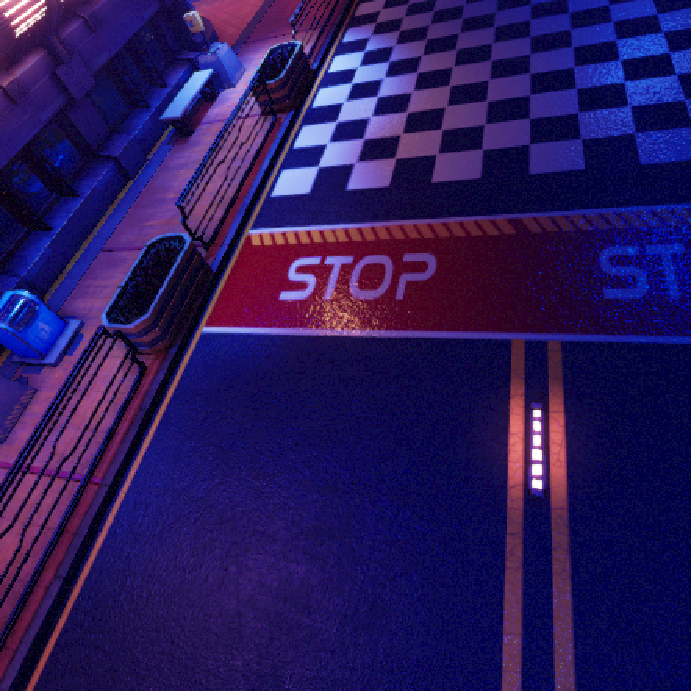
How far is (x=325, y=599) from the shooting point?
19.9ft

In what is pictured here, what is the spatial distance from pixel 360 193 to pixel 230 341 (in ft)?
13.6

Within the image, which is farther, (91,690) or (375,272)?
(375,272)

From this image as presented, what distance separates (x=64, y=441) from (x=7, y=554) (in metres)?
1.70

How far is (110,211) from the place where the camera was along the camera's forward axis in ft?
40.2

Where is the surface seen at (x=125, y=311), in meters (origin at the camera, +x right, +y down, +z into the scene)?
(-3.77, -0.61, 8.51)

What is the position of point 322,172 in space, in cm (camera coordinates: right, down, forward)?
(-52, -395, 1106)

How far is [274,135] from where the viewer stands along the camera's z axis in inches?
483

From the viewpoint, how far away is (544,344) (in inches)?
281

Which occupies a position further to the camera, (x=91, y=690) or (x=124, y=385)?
(x=124, y=385)

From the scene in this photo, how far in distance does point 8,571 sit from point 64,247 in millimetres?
6970

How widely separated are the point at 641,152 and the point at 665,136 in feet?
1.85

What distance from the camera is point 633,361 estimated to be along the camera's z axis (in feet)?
21.8

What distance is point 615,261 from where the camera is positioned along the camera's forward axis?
24.9 ft

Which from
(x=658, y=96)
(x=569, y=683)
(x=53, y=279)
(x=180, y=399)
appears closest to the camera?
(x=569, y=683)

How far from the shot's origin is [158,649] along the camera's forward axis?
20.6ft

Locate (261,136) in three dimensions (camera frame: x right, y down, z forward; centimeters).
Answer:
(-215, -537, 1238)

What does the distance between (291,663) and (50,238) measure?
9.87m

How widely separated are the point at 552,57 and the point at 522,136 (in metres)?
3.11

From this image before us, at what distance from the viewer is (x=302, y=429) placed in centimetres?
744

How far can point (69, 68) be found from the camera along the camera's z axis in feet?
35.7

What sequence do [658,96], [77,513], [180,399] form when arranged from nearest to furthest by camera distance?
[77,513]
[180,399]
[658,96]

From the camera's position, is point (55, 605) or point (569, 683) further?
point (55, 605)
